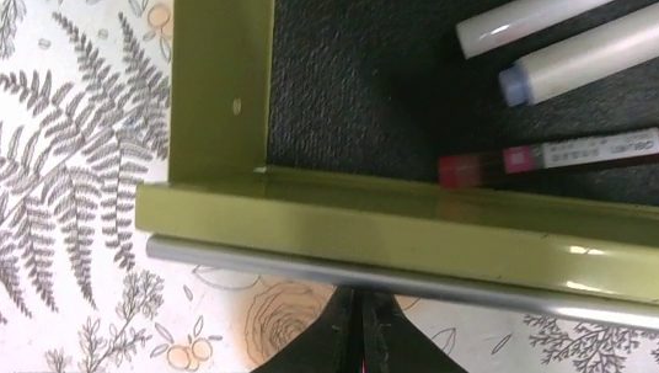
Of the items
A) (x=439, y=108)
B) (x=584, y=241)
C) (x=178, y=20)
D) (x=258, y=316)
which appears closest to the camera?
(x=584, y=241)

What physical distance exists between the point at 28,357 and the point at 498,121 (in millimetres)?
203

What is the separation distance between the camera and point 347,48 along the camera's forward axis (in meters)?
0.16

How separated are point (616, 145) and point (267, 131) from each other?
102mm

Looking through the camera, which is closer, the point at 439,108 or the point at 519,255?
the point at 519,255

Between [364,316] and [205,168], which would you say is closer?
[364,316]

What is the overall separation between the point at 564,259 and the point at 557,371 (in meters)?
0.08

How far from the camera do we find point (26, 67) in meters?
0.21

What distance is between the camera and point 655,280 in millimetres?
94

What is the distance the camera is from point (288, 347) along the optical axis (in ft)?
0.30

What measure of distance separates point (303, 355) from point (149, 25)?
15.5 cm

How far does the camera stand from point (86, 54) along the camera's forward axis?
208 mm

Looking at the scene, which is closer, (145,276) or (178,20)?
(178,20)

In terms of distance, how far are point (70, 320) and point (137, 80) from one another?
0.10 meters

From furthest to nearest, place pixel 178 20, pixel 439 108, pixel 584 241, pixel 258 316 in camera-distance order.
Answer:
pixel 258 316, pixel 439 108, pixel 178 20, pixel 584 241

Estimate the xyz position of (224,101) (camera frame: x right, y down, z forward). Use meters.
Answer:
(-0.027, -0.022, 0.145)

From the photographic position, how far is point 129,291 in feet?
0.67

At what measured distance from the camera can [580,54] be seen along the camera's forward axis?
0.450 feet

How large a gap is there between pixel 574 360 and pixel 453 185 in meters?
0.07

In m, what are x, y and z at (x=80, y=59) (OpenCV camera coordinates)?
(-0.093, -0.047, 0.209)

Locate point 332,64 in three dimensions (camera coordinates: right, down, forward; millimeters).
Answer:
(1, -37, 166)

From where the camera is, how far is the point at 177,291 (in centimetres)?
20.0

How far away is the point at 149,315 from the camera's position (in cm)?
20.3
